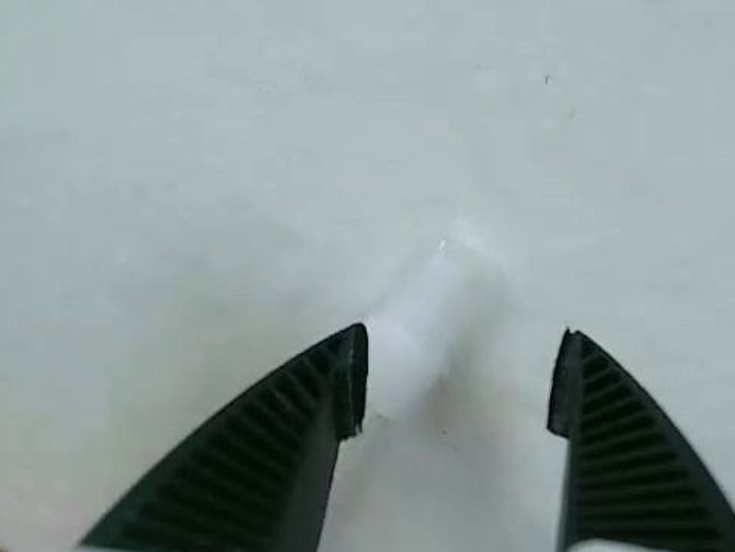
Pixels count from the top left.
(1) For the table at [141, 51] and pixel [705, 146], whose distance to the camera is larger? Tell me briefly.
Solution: The table at [141, 51] is further away.
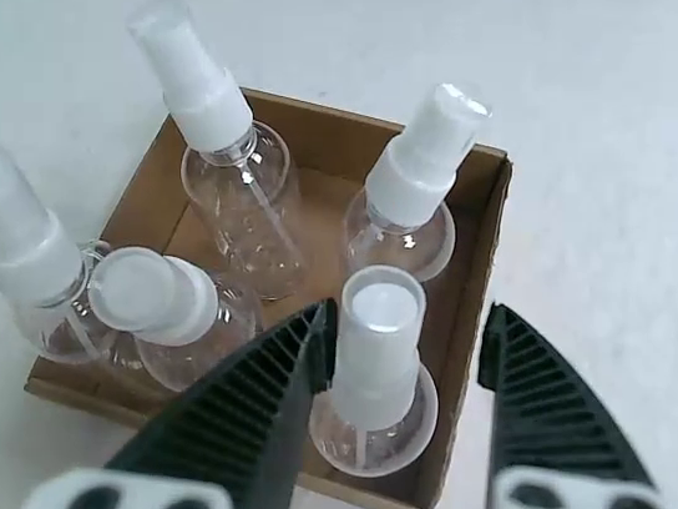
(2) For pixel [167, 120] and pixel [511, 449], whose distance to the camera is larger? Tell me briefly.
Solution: Pixel [167, 120] is further away.
